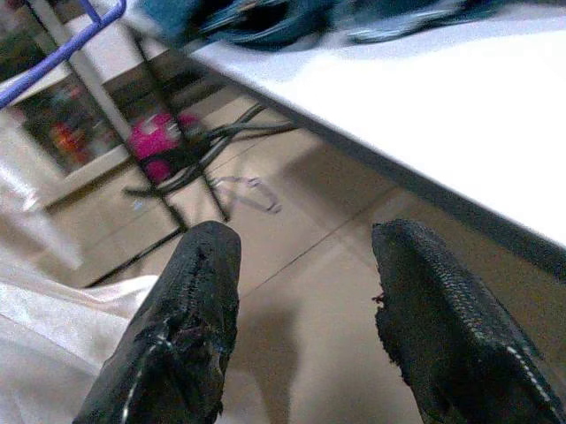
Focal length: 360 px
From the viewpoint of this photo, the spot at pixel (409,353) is 7 centimetres away.
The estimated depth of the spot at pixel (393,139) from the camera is 21 centimetres.
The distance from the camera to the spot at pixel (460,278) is 7 centimetres.
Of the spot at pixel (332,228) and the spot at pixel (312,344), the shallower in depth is the spot at pixel (312,344).
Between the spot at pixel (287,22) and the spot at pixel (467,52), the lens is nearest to the spot at pixel (467,52).
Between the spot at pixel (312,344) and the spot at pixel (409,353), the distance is 84 centimetres.
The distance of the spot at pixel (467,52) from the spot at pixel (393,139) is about 9 centimetres.
